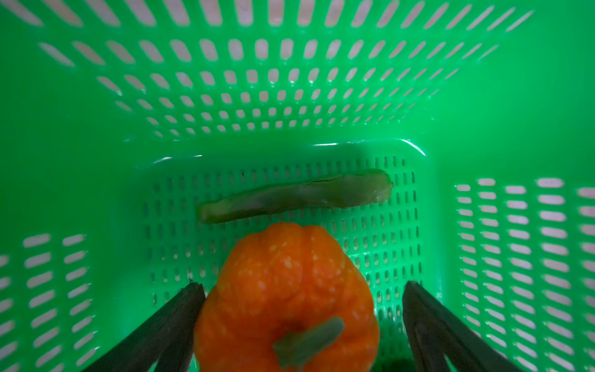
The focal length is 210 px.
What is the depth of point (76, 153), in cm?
8.1
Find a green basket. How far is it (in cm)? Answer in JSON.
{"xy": [168, 105], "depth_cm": 7.8}
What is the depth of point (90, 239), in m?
0.10
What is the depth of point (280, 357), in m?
0.07
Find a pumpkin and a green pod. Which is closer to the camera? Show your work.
Pumpkin: pixel (290, 287), depth: about 7.5 cm
Green pod: pixel (362, 188), depth: about 11.5 cm
Depths: 7.5 < 11.5
Closer to the camera: pumpkin
